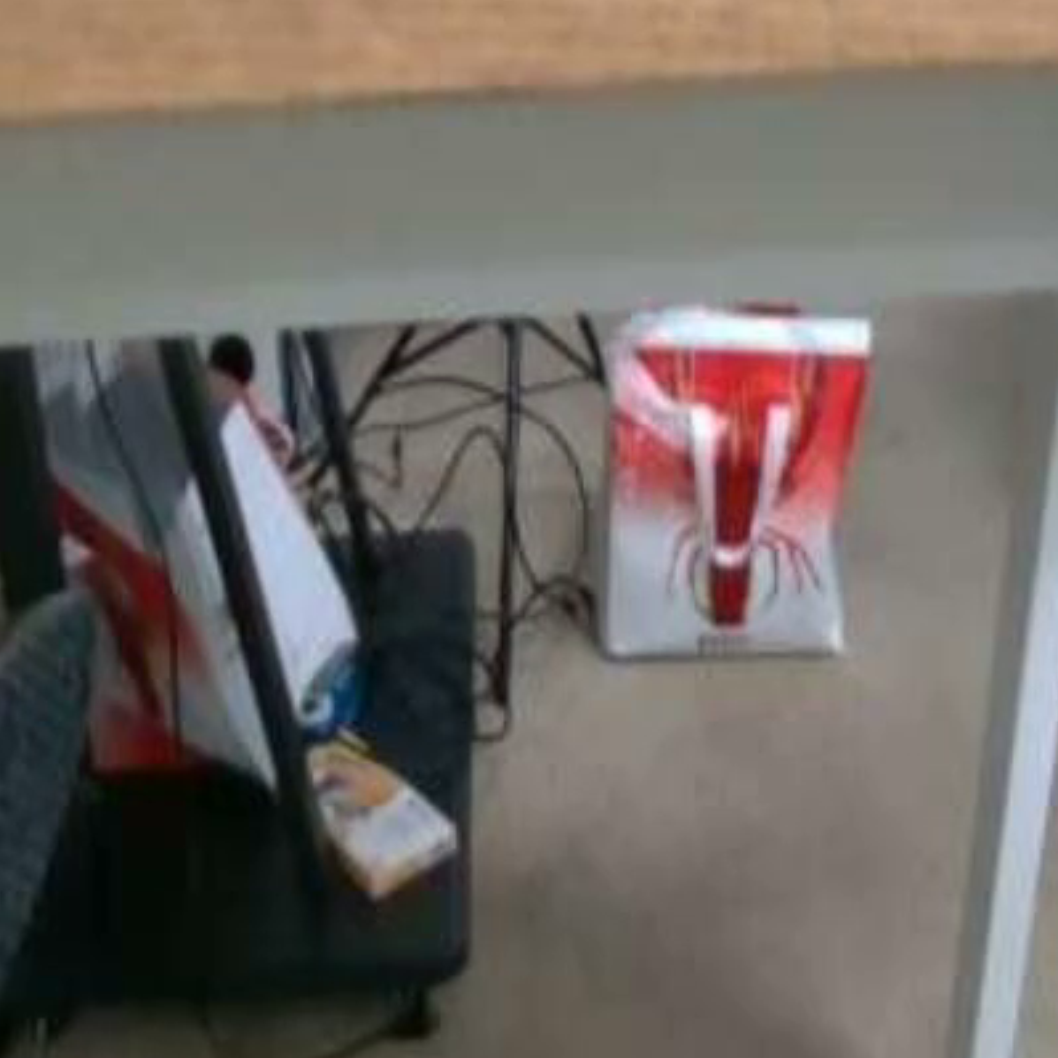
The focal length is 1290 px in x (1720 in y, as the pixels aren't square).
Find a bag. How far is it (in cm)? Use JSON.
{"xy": [730, 404], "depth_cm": 149.0}
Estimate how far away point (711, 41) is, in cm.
14.2
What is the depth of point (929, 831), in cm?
130.7
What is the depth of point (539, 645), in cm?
161.2
